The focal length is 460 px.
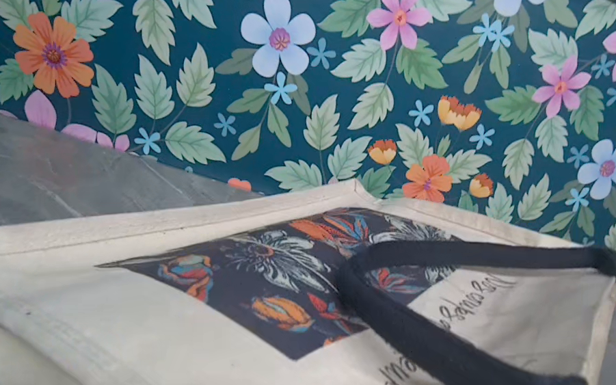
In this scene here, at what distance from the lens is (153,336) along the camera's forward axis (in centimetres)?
16.6

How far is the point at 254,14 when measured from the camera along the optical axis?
57.1 centimetres

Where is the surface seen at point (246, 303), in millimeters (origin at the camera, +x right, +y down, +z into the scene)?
(-25, 44, 194)

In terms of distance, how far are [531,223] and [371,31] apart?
1.171 feet

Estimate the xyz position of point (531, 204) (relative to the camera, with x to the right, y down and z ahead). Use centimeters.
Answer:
(33.5, 1.8, 65.1)

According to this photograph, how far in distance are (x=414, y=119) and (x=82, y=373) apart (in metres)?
0.529

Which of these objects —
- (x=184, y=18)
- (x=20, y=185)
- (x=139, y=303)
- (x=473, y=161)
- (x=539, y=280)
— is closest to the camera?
(x=139, y=303)

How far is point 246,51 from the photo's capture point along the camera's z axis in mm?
587

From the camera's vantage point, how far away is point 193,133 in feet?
2.052

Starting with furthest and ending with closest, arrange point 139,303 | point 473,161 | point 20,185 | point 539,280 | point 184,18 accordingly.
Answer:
point 473,161
point 184,18
point 20,185
point 539,280
point 139,303

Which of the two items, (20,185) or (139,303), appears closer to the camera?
(139,303)

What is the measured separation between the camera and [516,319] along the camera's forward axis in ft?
0.709

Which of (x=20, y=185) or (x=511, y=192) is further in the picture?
(x=511, y=192)

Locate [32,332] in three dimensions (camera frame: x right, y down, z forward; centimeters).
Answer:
(-9.4, 4.6, 16.8)

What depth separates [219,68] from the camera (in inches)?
23.41

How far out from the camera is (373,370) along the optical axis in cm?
16.9

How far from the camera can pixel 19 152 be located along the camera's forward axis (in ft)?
1.745

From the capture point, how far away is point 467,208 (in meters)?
0.657

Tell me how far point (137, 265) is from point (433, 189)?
49.8cm

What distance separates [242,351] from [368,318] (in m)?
0.057

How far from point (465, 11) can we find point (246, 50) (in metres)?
0.271

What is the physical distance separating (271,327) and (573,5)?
574 mm
